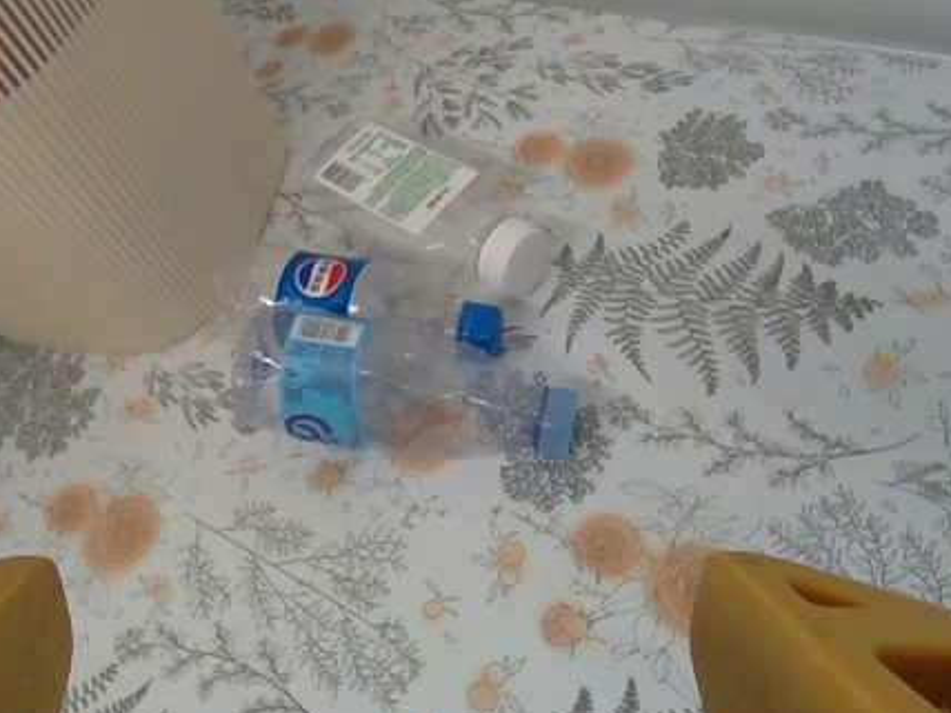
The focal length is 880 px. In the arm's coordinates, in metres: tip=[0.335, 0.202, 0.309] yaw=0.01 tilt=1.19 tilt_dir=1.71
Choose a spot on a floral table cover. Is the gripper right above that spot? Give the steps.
Floral table cover: at (809, 305)
Going straight down, the gripper lands: below the image
Error right in the image ≈ 0.121 m
Error up in the image ≈ 0.227 m
Image right, in the arm's axes = (cos(yaw), sin(yaw)) = (cos(0.01), sin(0.01)) = (1.000, 0.010)
Image up, in the arm's axes = (-sin(yaw), cos(yaw)) = (-0.010, 1.000)
Move = error right * image right + error up * image up = 0.121 * (1.000, 0.010) + 0.227 * (-0.010, 1.000) = (0.119, 0.228) m
New position = tip + move = (0.335, 0.202) + (0.119, 0.228) = (0.454, 0.430) m
Length of the move = sqrt(0.119^2 + 0.228^2) = 0.257 m
Lined up (within 0.02 m)? 0.257 >= 0.02, so no
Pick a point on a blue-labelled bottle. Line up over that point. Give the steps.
Blue-labelled bottle: at (332, 380)
Going straight down, the gripper lands: below the image
Error right in the image ≈ -0.096 m
Error up in the image ≈ 0.190 m
Image right, in the arm's axes = (cos(yaw), sin(yaw)) = (cos(0.01), sin(0.01)) = (1.000, 0.010)
Image up, in the arm's axes = (-sin(yaw), cos(yaw)) = (-0.010, 1.000)
Move = error right * image right + error up * image up = -0.096 * (1.000, 0.010) + 0.190 * (-0.010, 1.000) = (-0.098, 0.189) m
New position = tip + move = (0.335, 0.202) + (-0.098, 0.189) = (0.237, 0.391) m
Length of the move = sqrt((-0.098)^2 + 0.189^2) = 0.213 m
Lined up before the move (within 0.02 m)? 0.213 >= 0.02, so no
